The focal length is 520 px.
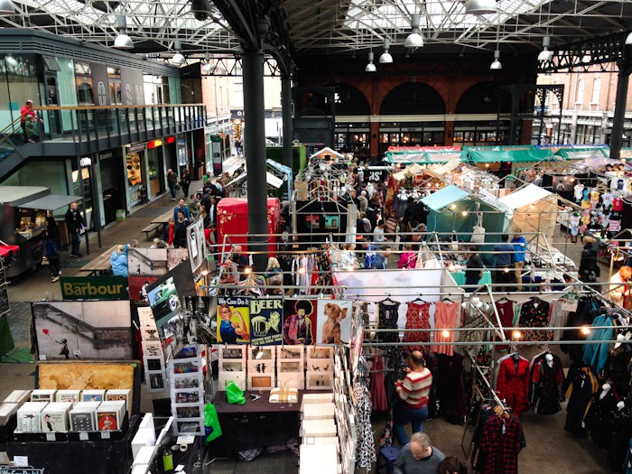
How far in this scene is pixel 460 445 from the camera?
24.3 ft

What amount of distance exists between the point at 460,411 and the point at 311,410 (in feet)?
7.88

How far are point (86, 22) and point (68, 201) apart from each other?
17.3 meters

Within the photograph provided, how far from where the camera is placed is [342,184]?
2011cm

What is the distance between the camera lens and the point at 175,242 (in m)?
14.8

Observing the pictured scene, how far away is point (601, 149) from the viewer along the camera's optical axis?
1039 inches

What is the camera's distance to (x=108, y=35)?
2611 cm

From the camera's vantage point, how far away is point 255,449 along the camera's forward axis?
718 cm

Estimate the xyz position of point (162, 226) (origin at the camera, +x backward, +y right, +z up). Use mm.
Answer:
(-18719, -5511, 390)

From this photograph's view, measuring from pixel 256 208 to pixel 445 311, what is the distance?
5.11 metres

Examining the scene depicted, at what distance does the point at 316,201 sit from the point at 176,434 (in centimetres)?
908

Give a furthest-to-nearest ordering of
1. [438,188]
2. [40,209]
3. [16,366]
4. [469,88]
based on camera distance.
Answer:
[469,88], [438,188], [40,209], [16,366]

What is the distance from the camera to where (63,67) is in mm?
18797

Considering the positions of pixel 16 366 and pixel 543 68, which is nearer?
pixel 16 366

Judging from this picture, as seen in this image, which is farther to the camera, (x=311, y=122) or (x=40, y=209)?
(x=311, y=122)

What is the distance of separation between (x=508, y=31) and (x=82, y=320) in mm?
28700

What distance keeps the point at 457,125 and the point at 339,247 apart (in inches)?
1204

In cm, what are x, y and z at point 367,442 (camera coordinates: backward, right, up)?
(-634, 63, -251)

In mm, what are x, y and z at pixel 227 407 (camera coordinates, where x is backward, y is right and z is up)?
(-7164, -1226, -2352)

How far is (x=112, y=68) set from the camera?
2352cm

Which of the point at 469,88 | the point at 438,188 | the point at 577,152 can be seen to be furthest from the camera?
the point at 469,88

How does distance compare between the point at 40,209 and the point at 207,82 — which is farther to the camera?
the point at 207,82

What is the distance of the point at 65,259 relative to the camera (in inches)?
628
